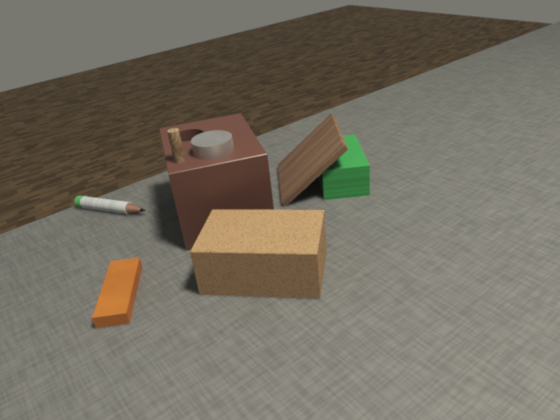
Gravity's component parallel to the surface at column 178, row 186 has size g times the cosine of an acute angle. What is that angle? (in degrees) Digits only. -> 0
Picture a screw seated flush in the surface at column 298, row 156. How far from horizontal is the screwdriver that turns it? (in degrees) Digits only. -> 49
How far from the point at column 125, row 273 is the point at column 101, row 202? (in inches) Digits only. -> 5.4
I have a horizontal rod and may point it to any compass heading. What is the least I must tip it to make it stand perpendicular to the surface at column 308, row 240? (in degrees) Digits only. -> 90
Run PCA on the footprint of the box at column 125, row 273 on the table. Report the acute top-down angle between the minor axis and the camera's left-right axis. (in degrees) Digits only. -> 2
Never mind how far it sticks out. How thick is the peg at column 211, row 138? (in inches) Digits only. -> 1.4
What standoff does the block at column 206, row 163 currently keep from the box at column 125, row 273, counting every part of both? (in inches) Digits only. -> 1.6
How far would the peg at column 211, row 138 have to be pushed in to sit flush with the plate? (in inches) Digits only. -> 0.5
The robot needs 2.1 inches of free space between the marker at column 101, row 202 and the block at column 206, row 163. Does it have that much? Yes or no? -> no
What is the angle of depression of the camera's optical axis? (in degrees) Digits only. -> 31
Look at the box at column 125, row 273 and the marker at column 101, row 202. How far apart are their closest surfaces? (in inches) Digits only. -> 3.5
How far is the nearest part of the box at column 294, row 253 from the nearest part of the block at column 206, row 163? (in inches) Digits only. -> 0.4
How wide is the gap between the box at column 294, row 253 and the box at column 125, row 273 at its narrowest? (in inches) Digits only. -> 2.0
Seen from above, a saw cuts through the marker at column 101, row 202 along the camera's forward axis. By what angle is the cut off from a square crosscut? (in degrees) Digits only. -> 21
